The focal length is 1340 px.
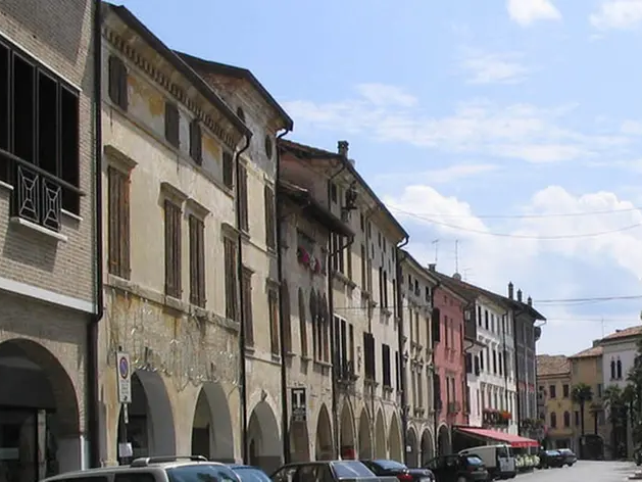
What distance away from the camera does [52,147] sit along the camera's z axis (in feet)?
62.8

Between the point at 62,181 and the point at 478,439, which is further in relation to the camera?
the point at 478,439

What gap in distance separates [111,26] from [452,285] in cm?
5860

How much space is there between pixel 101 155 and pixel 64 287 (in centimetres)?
288

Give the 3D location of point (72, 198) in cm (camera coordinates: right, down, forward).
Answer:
(-369, -63, 1989)

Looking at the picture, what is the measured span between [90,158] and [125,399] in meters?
5.01

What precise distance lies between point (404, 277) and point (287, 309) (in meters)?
22.9

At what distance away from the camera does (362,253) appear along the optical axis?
49149 mm

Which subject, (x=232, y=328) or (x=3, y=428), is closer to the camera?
(x=3, y=428)

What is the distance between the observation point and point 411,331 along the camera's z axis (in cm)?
5986

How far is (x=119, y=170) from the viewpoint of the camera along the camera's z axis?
22736mm

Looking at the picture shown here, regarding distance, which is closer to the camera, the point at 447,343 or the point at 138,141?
the point at 138,141

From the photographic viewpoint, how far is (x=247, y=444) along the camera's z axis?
30696 millimetres

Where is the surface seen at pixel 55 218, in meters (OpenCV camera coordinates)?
(-3.76, -0.33, 18.97)

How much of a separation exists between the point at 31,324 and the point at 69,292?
1.42m

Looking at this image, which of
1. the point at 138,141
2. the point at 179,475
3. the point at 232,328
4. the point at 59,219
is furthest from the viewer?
the point at 232,328

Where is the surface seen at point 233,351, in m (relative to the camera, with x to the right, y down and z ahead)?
(-1.96, 2.47, 29.84)

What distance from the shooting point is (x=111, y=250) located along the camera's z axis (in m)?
22.2

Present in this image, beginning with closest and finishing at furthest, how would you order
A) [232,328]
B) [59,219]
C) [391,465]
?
[59,219], [232,328], [391,465]

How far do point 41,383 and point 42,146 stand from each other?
4.47 metres

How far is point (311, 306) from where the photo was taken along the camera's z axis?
131ft

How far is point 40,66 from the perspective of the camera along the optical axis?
61.2 feet

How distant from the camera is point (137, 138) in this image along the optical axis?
23782 mm
